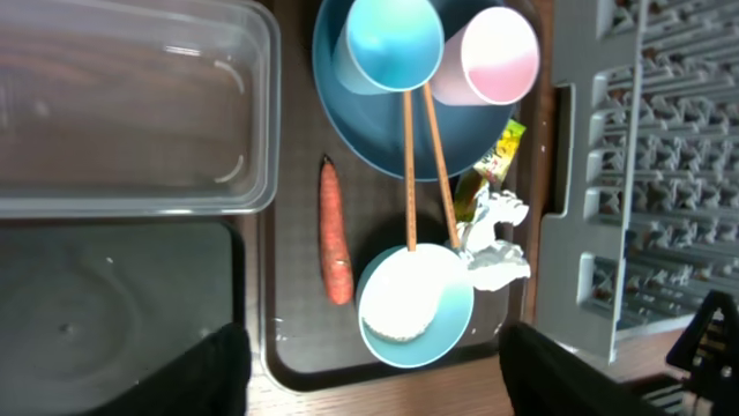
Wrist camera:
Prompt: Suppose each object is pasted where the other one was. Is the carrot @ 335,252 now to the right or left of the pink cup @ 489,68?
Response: right

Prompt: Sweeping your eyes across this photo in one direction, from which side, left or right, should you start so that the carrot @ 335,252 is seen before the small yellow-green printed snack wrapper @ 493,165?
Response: left

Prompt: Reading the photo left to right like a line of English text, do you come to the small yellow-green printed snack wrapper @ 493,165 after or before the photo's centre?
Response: after

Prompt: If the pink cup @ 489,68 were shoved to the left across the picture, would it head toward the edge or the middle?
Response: the middle

